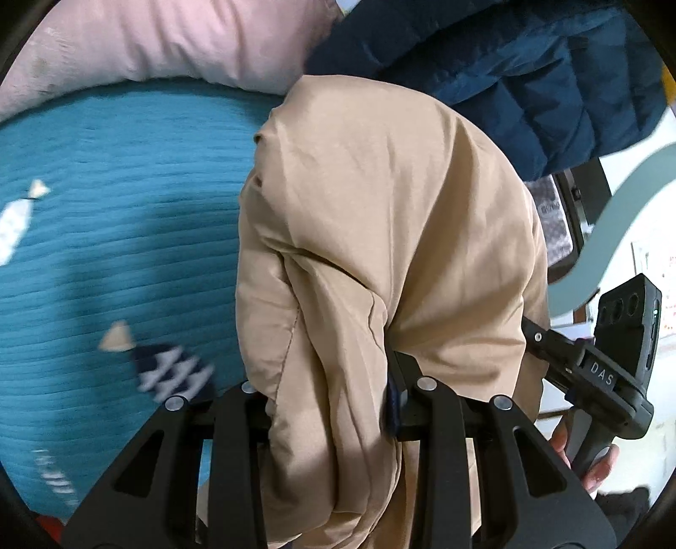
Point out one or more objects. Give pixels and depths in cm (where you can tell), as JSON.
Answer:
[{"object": "dark navy quilted jacket", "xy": [528, 72]}, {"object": "teal bed cover", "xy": [118, 254], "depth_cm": 20.8}, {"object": "pink pillow", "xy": [160, 47]}, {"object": "tan garment", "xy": [380, 237]}]

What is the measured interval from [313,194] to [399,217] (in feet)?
0.12

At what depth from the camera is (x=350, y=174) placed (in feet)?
0.30

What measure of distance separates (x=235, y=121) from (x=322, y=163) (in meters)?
0.33

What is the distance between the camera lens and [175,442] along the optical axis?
0.05 m

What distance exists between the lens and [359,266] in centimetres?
8.8

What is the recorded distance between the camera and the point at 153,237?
0.776 feet

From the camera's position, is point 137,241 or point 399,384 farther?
point 137,241

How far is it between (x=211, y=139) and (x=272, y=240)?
30.9cm

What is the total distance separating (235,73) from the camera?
0.719 ft

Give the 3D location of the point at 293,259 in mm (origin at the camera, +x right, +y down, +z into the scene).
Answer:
(-15, -4, 86)

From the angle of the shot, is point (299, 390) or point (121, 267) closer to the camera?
point (299, 390)

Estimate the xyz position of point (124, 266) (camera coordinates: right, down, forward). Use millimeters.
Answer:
(-234, -5, 211)

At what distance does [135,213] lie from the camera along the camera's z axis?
0.23 metres

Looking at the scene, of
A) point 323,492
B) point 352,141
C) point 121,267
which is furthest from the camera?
point 121,267

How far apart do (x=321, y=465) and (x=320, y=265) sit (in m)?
0.07

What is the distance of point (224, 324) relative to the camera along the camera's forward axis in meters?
0.27

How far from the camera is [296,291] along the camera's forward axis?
8.6 cm
